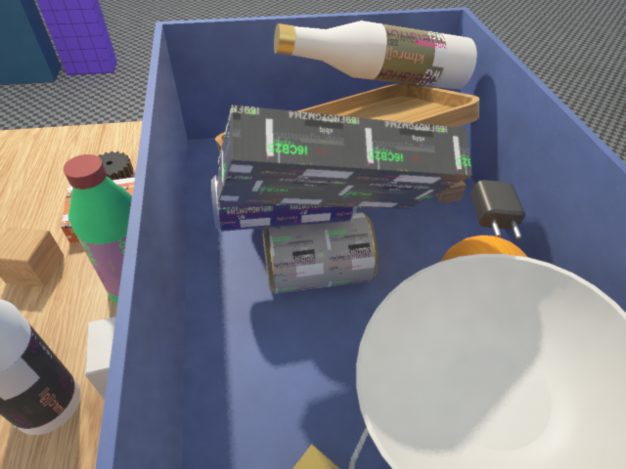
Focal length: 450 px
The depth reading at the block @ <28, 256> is 18.0 inches.
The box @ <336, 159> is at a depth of 11.7 inches.
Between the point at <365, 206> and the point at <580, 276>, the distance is 8.8 inches.
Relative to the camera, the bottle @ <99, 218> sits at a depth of 15.2 inches.
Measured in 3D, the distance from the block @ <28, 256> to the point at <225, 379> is 9.4 inches.
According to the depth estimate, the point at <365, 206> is 15.7 inches from the camera.
